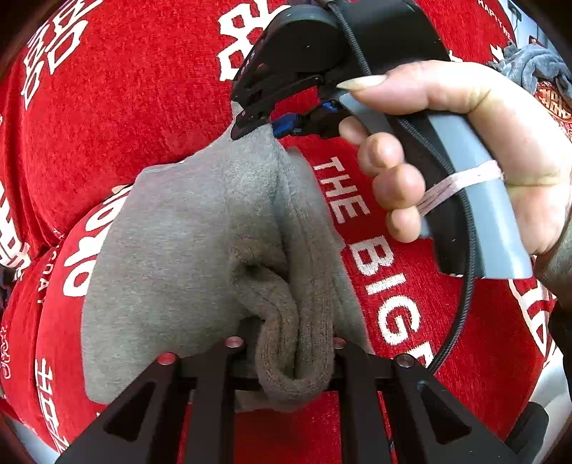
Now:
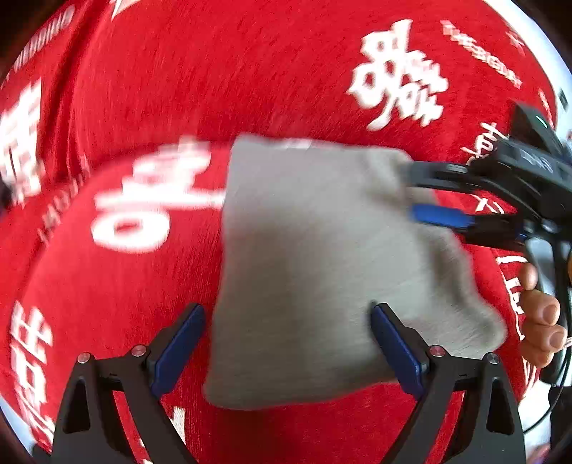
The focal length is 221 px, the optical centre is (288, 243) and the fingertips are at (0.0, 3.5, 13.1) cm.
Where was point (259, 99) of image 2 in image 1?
[147, 134]
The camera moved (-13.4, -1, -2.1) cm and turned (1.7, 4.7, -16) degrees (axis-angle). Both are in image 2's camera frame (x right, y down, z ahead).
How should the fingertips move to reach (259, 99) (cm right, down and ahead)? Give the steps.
Same point in image 1: (147, 134)
Lens distortion: too large to triangulate
Depth by eye ≈ 25.4 cm
Right of the camera ≈ -4.0 cm
Down from the camera ≈ -20.0 cm
Offset = (right, down, depth) − fingertips = (-4.0, -20.0, 25.4) − (0.0, 3.5, 13.1) = (-4.0, -23.5, 12.3) cm
Between the fingers? no
